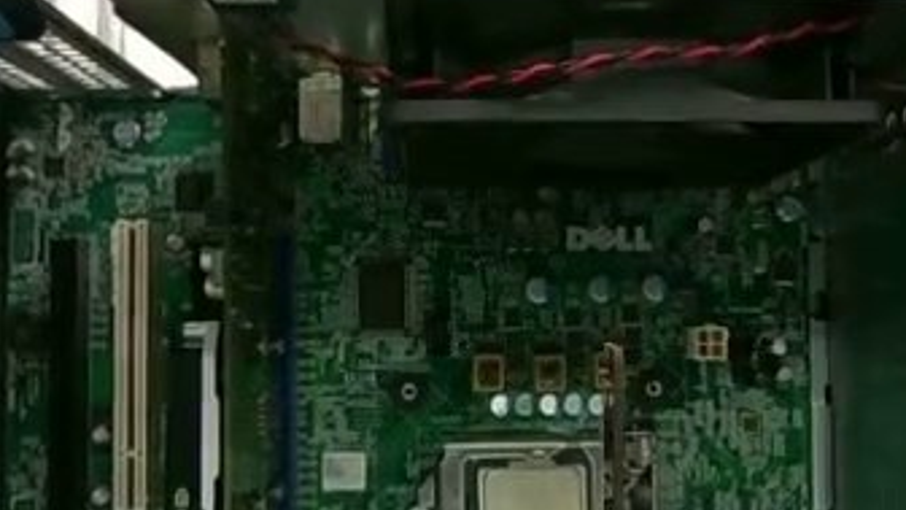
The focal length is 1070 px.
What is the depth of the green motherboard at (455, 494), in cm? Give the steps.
Physical size ~ 24.4 cm
Endpoints: (9, 489), (812, 498)
Size in pixels = sqrt((812 - 9)**2 + (498 - 489)**2) = 803 px
Depth = focal length * physical size / size in pixels = 1070 * 24.4 / 803 = 32.5 cm
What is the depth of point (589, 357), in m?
0.330
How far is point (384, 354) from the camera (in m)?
0.327
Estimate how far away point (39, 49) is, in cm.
26.5
